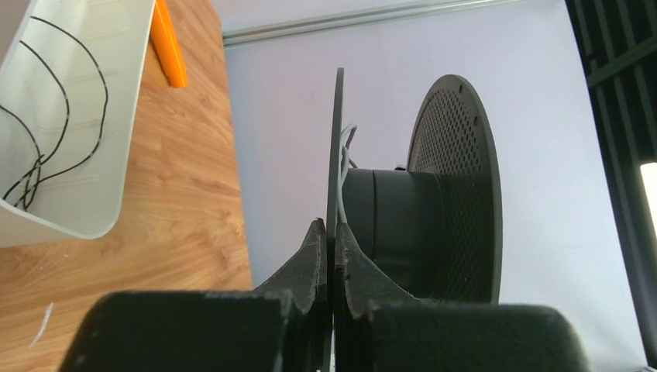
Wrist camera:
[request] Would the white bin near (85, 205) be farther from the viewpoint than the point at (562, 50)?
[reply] No.
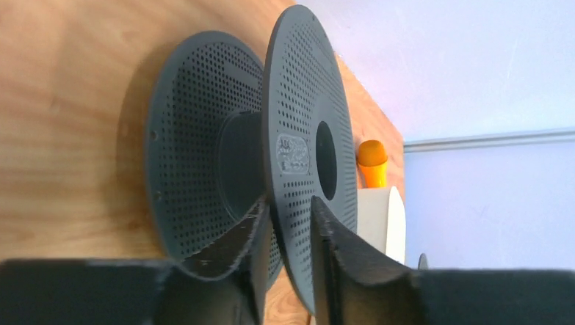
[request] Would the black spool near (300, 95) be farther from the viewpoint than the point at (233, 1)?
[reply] No.
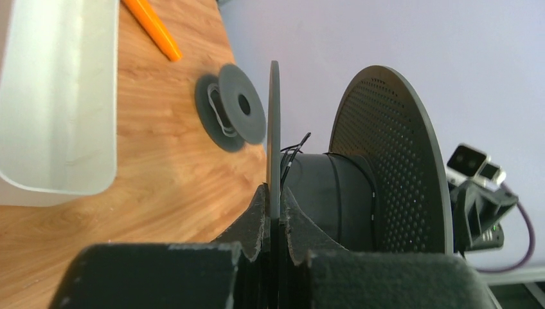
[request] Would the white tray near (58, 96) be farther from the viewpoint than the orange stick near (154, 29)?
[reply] No.
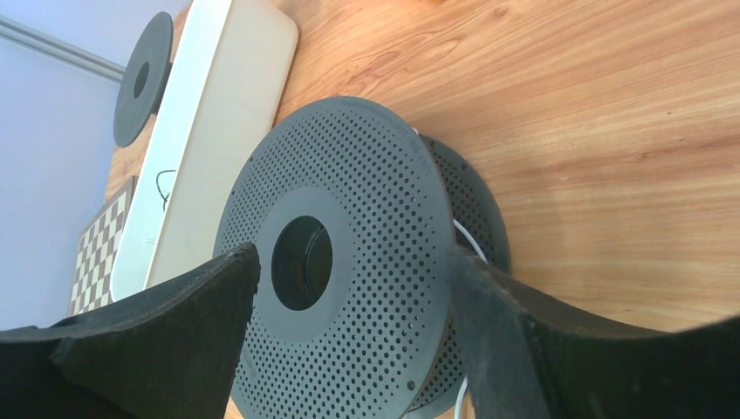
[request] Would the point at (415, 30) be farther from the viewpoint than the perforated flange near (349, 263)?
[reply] Yes.
